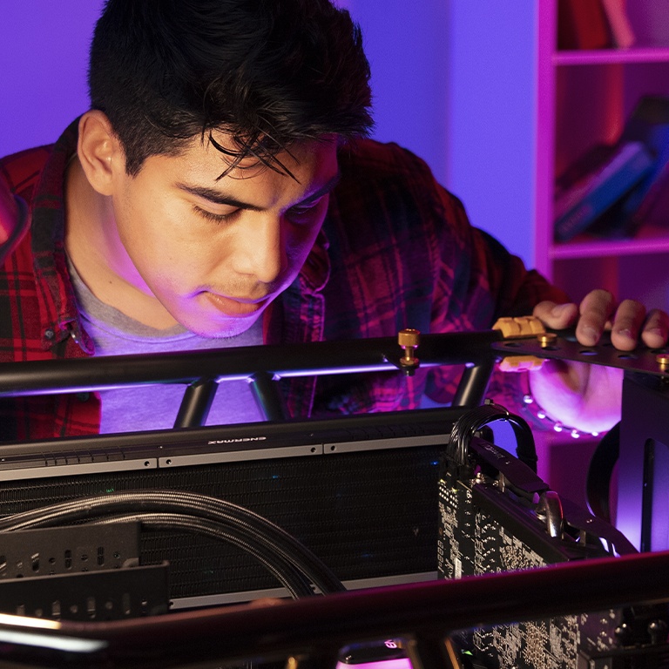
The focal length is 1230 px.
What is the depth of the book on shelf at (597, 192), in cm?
216.2
